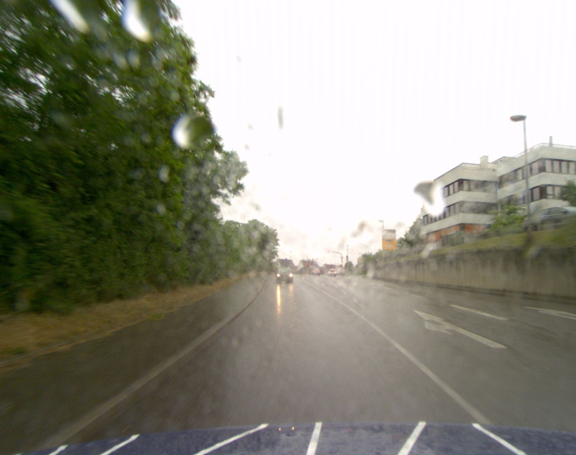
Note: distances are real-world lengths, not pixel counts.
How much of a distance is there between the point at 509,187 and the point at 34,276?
48.1 metres

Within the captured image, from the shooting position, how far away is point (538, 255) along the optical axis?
11.4 meters

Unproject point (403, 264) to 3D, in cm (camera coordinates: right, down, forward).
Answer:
(1186, 370, 2988)

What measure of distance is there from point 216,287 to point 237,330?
11.1 metres

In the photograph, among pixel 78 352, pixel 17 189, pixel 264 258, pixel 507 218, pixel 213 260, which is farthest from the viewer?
pixel 264 258

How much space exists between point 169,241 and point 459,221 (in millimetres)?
41138

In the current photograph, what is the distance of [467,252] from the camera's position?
17446 millimetres

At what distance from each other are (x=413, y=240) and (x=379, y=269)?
21.1m

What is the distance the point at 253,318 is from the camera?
10.0 meters

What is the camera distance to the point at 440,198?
46759 mm

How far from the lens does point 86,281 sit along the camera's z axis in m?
7.80

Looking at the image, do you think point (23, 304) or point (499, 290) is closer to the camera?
point (23, 304)

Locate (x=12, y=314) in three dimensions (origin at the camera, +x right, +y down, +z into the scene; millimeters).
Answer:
(-5073, 1656, 6112)

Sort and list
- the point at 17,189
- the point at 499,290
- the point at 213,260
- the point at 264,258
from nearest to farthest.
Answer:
the point at 17,189 → the point at 499,290 → the point at 213,260 → the point at 264,258

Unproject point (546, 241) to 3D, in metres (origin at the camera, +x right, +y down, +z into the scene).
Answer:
(11.83, 0.61, 12.79)

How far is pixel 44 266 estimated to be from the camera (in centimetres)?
662

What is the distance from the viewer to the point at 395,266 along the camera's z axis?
32593 millimetres

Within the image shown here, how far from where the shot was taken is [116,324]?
777cm

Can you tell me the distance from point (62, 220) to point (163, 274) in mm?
5266

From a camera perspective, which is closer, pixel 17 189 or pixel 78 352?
pixel 78 352

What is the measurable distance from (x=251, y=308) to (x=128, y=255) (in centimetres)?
493

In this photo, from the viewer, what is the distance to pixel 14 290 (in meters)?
6.08

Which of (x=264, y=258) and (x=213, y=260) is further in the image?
(x=264, y=258)
